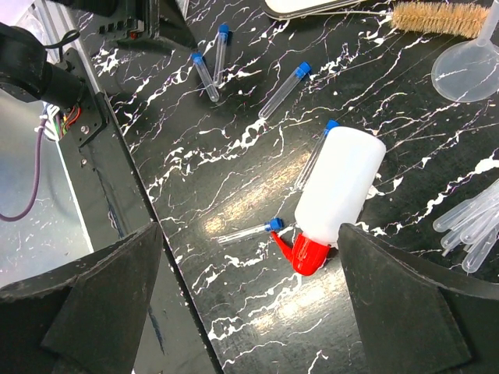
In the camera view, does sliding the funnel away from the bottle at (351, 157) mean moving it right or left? right
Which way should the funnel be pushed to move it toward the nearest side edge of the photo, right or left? right
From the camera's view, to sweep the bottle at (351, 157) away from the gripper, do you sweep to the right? yes
